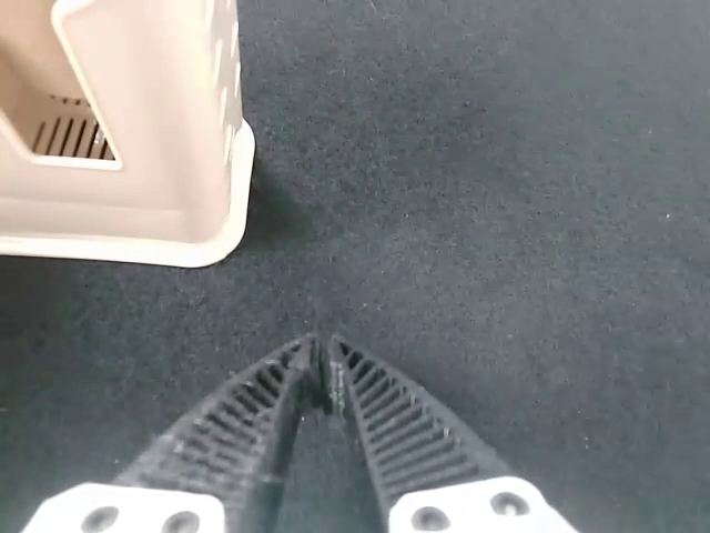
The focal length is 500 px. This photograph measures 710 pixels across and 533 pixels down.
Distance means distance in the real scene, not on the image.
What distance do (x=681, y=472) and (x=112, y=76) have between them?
0.647 ft

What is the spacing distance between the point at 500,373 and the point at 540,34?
16.3 centimetres

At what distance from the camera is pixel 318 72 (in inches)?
8.24

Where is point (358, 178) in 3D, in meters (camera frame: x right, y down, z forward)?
(0.004, -0.031, 0.191)

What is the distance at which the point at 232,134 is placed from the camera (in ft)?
0.514

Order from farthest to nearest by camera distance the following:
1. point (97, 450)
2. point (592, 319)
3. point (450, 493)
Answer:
point (592, 319), point (97, 450), point (450, 493)

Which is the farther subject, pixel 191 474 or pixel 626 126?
pixel 626 126

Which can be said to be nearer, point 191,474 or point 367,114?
point 191,474

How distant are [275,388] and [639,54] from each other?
237 mm

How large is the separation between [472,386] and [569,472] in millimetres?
39

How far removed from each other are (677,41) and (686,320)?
0.149m

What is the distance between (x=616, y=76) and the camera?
23.2 centimetres

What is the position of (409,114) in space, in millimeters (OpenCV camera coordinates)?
(25, -59, 207)

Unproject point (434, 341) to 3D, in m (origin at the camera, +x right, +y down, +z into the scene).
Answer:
(0.029, 0.027, 0.170)

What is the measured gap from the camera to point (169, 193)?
0.439 feet

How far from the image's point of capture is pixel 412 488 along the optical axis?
0.083 metres

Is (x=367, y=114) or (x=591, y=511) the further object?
(x=367, y=114)

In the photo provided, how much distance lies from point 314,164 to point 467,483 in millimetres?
134

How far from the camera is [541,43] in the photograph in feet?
0.769

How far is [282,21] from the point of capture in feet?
0.714

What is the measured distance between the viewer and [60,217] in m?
0.145

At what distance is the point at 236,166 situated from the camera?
0.174 metres

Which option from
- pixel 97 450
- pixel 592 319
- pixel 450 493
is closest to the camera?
pixel 450 493
